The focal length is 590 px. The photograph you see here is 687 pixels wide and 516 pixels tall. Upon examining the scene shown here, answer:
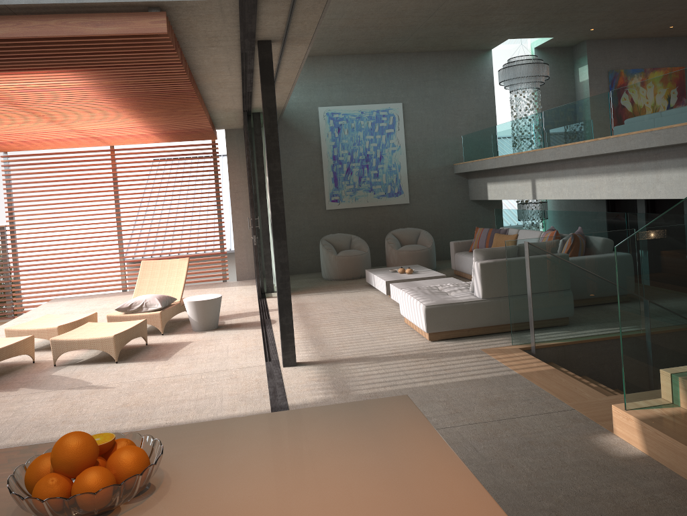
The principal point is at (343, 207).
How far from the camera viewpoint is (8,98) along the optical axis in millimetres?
6104

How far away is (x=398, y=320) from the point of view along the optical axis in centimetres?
693

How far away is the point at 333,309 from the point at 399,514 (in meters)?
6.81

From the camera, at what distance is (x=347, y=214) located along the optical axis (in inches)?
471

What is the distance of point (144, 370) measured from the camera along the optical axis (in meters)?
5.70

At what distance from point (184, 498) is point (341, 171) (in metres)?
10.7

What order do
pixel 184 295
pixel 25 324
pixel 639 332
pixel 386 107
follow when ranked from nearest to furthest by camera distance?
1. pixel 639 332
2. pixel 25 324
3. pixel 184 295
4. pixel 386 107

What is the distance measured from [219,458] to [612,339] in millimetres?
5035

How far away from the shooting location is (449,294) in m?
6.31

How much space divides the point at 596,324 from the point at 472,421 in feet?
8.01

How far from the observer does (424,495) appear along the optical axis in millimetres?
1211

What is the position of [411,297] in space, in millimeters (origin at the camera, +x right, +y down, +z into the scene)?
(722, 943, 6284)

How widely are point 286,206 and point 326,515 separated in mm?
10669

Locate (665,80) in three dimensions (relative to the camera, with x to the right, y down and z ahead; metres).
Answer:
(3.44, -1.35, 6.32)

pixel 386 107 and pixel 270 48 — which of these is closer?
pixel 270 48

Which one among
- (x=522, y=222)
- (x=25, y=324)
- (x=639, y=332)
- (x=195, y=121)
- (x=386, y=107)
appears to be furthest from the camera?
(x=386, y=107)

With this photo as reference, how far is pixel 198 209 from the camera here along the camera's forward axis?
16420mm

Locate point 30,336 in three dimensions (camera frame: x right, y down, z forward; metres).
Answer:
(-3.31, 1.36, 6.27)

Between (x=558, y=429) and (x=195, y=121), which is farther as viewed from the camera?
(x=195, y=121)

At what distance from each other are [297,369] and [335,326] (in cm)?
161

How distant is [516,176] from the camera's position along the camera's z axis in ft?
33.3

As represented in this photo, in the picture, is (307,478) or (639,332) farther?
(639,332)

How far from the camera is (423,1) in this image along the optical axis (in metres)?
8.87
